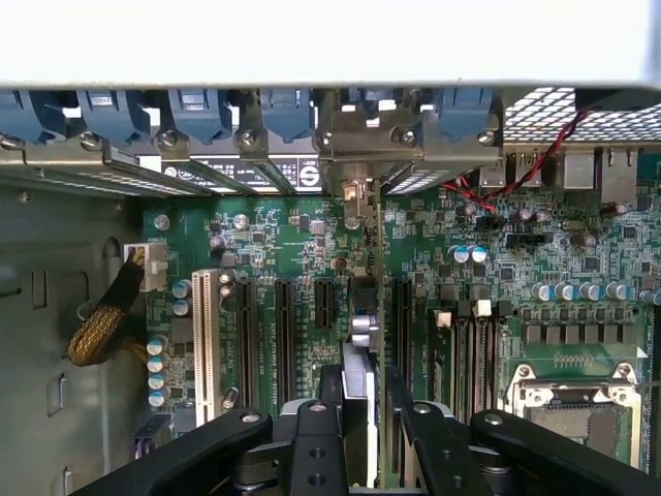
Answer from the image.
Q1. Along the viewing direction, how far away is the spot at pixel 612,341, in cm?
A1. I'd say 21.2 centimetres.

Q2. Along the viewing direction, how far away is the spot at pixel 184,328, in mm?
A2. Depth: 212 millimetres.

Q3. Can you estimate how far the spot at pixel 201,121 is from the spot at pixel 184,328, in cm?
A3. Estimated: 14.7 centimetres.

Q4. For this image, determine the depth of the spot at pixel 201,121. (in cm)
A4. Roughly 9.2 centimetres.

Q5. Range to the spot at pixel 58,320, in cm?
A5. Close to 15.9 centimetres.

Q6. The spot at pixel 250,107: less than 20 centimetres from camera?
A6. Yes.

